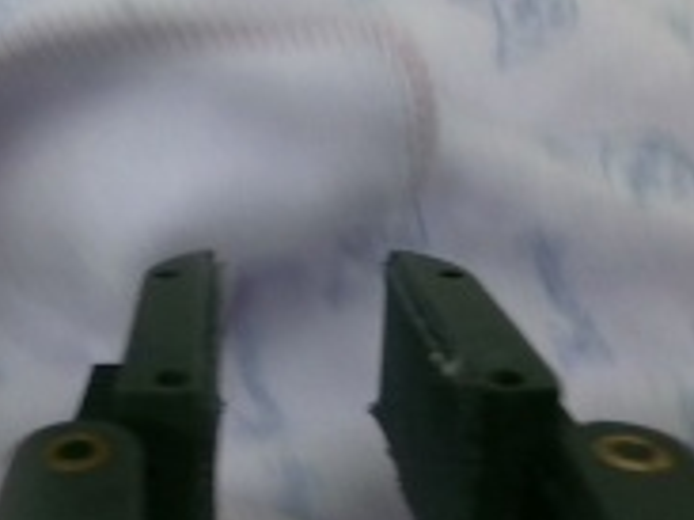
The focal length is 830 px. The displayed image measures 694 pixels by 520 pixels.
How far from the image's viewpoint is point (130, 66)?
0.533ft

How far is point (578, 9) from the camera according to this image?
20.7cm

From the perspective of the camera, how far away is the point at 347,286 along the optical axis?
0.16 metres

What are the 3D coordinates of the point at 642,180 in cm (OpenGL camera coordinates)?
(5.9, 1.6, -17.8)

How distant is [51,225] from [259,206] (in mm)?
40

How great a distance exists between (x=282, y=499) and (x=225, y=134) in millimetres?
68

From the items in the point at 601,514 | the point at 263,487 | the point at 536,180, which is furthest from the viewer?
the point at 536,180

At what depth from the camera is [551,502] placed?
0.248 feet

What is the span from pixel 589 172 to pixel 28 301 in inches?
4.57

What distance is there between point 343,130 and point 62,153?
0.180 ft

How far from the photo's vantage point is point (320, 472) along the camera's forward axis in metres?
0.13

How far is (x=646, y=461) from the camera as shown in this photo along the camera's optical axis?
74 mm

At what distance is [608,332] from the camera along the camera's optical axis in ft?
0.54

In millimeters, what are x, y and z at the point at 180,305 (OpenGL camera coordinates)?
(-19, -5, -93)

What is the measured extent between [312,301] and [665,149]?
84mm

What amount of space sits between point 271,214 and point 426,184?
0.04m

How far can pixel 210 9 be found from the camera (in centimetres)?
20.7

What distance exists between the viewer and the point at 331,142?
6.20 inches

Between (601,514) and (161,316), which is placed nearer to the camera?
(601,514)

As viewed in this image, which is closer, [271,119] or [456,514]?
[456,514]

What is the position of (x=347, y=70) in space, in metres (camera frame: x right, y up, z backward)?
(-0.001, 0.037, -0.161)

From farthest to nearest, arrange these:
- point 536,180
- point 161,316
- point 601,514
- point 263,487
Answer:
point 536,180 → point 263,487 → point 161,316 → point 601,514

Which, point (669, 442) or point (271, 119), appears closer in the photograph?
point (669, 442)
